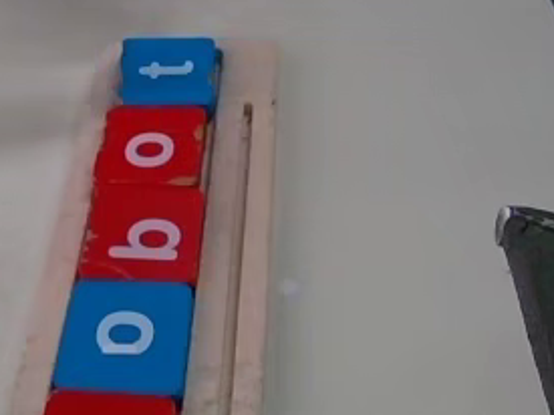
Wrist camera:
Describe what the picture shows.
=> A row of red and blue tiles with white lowercase letters sits in a pale wooden holder on a plain light surface, with a dark gripper finger at the right edge.
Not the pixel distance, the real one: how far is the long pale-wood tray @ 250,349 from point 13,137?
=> 10.3cm
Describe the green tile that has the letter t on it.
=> The tile with the letter t is blue, not green.
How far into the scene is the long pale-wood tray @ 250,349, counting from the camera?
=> 19.4cm
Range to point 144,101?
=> 23.6cm
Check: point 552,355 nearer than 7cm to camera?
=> no
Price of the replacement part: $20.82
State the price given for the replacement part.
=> The replacement part costs $20.82.
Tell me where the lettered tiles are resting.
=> The lettered tiles are resting in a long, pale wooden holder.
